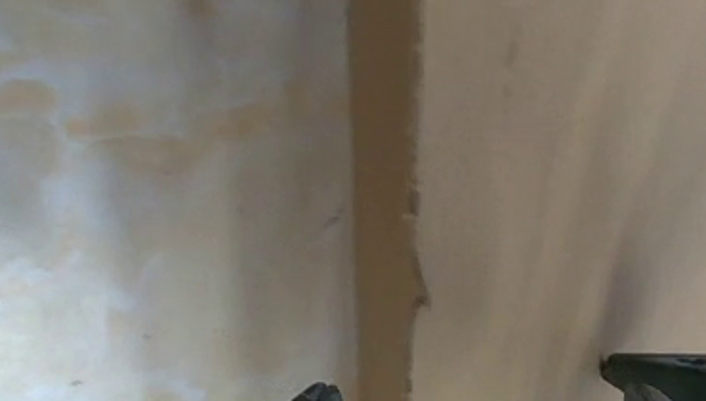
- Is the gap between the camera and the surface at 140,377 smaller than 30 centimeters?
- yes
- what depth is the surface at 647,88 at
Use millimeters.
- approximately 206 millimeters
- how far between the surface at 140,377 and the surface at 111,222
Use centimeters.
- approximately 3.9 centimeters
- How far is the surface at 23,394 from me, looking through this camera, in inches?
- approximately 7.0 inches
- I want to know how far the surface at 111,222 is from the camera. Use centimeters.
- approximately 18.1 centimeters
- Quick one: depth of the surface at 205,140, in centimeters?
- approximately 19.0 centimeters
